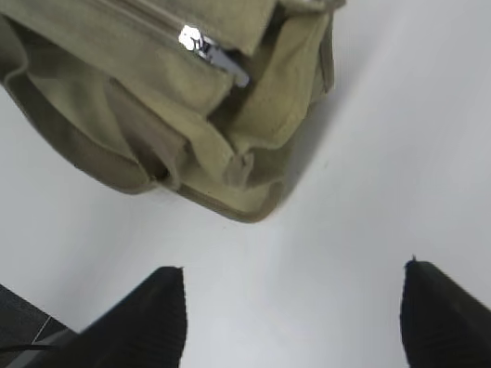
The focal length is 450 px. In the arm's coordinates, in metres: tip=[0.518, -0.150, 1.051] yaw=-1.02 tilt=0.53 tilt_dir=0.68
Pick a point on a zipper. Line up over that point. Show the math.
Zipper: pixel (165, 23)
Where the gripper would land: (312, 266)
Gap right in the image ≈ -0.071 m
Gap up in the image ≈ 0.129 m
Image right, in the arm's axes = (cos(yaw), sin(yaw)) = (cos(-1.02), sin(-1.02)) = (0.523, -0.852)
Image up, in the arm's axes = (-sin(yaw), cos(yaw)) = (0.852, 0.523)
Move = gap right * image right + gap up * image up = -0.071 * (0.523, -0.852) + 0.129 * (0.852, 0.523) = (0.073, 0.128) m
Target = tip + move = (0.518, -0.150) + (0.073, 0.128) = (0.591, -0.022) m
Distance to move = sqrt(0.073^2 + 0.128^2) = 0.147 m
Lined up to begin with (within 0.02 m)? 0.147 >= 0.02, so no
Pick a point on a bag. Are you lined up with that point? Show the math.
Bag: pixel (187, 97)
Where the gripper would land: (312, 266)
Gap right in the image ≈ -0.059 m
Gap up in the image ≈ 0.090 m
Image right, in the arm's axes = (cos(yaw), sin(yaw)) = (cos(-1.02), sin(-1.02)) = (0.523, -0.852)
Image up, in the arm's axes = (-sin(yaw), cos(yaw)) = (0.852, 0.523)
Move = gap right * image right + gap up * image up = -0.059 * (0.523, -0.852) + 0.090 * (0.852, 0.523) = (0.046, 0.097) m
Target = tip + move = (0.518, -0.150) + (0.046, 0.097) = (0.564, -0.053) m
Distance to move = sqrt(0.046^2 + 0.097^2) = 0.107 m
Lined up (within 0.02 m)? 0.107 >= 0.02, so no
